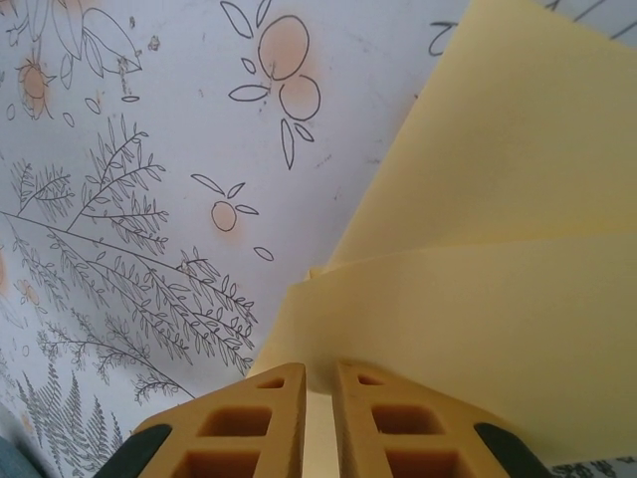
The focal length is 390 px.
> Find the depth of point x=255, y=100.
The distance between the lens and point x=255, y=100 is 0.084 m.
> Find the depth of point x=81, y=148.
The distance between the lens and point x=81, y=148 is 0.126 m.
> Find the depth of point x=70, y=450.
The distance between the lens and point x=70, y=450 is 0.217 m.
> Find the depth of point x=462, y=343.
The distance between the lens and point x=462, y=343 is 0.067 m.
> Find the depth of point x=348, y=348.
The distance between the lens and point x=348, y=348 is 0.083 m.
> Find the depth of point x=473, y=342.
The distance between the lens and point x=473, y=342 is 0.066 m.
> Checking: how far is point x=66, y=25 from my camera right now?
The camera is separated from point x=66, y=25 by 0.112 m.
